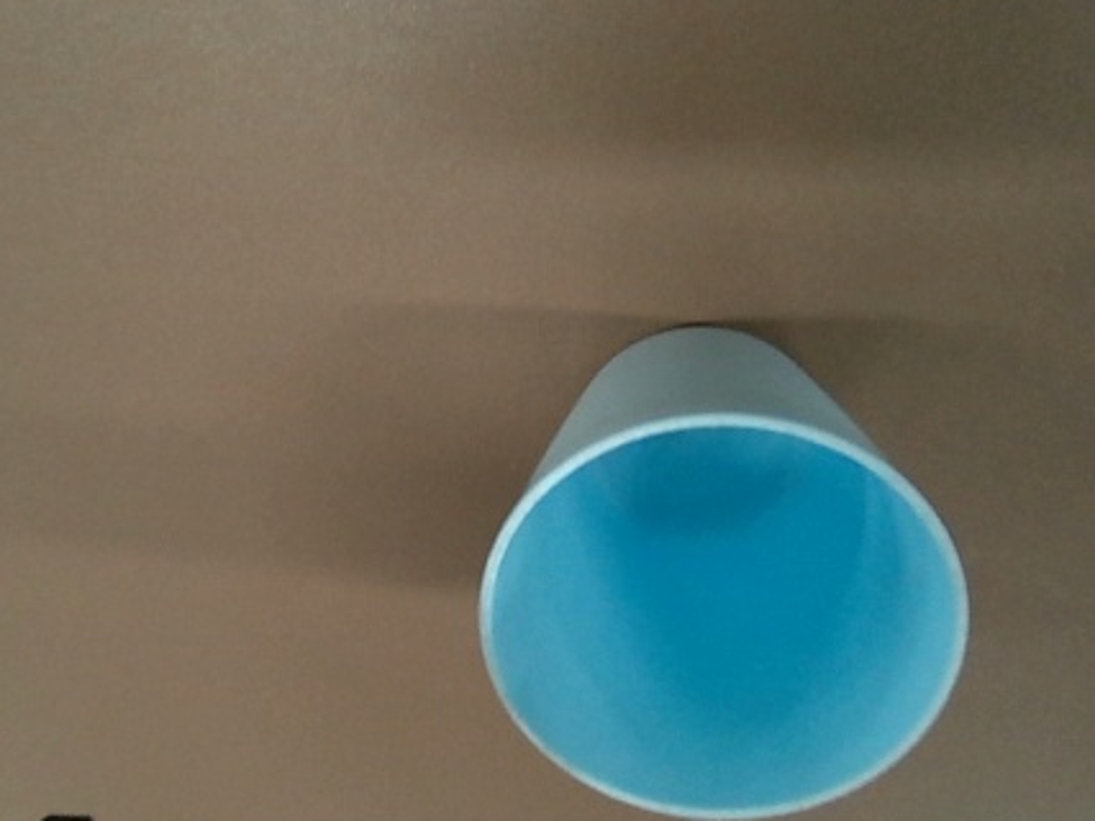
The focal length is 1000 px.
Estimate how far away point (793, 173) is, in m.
0.205
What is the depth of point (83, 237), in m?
0.237
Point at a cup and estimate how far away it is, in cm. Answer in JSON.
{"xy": [698, 665], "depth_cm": 20.5}
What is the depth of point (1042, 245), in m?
0.203
